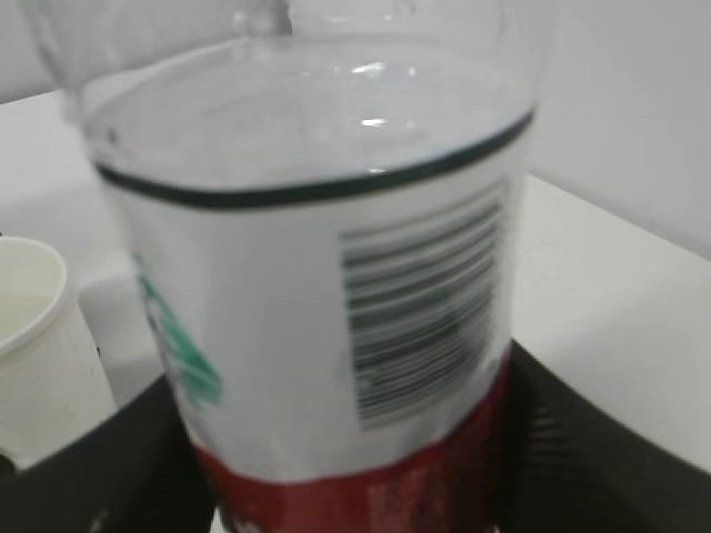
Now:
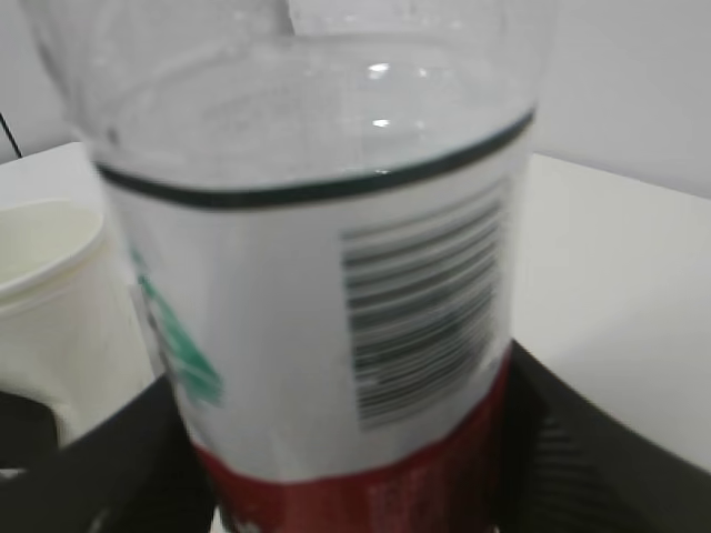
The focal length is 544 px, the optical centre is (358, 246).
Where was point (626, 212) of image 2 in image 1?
[595, 247]
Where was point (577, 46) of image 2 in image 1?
[568, 66]
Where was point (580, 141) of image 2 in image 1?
[561, 161]
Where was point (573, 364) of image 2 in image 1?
hidden
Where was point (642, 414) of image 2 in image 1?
hidden
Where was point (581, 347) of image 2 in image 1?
hidden
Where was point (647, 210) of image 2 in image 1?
[615, 246]
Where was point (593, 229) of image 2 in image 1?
[561, 263]
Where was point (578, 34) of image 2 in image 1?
[570, 55]
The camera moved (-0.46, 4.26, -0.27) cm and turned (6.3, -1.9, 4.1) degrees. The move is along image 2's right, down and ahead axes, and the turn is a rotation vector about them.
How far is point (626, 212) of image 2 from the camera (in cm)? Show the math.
In image 1: (595, 247)
Lens distortion: small
Without the rotation = (595, 247) rotated by (-6.3, 1.9, -4.1) degrees = (620, 289)
Parallax in y = 289 - 212 = 77 px
Pixels from centre = 289 - 246 = 43 px
Depth = (focal length · move down - pixels from centre · move ahead) / parallax = (544 · 4.26 - 43 · (-0.27)) / 77 = (2317.44 - (-11.61)) / 77 = 2329.05 / 77 = 30.2 cm
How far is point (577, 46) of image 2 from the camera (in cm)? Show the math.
In image 1: (568, 66)
Lens distortion: small
Without the rotation = (568, 66) rotated by (-6.3, 1.9, -4.1) degrees = (571, 114)
Parallax in y = 114 - 46 = 68 px
Pixels from centre = 114 - 246 = -132 px
Depth = (focal length · move down - pixels from centre · move ahead) / parallax = (544 · 4.26 - (-132) · (-0.27)) / 68 = (2317.44 - 35.64) / 68 = 2281.8 / 68 = 33.6 cm
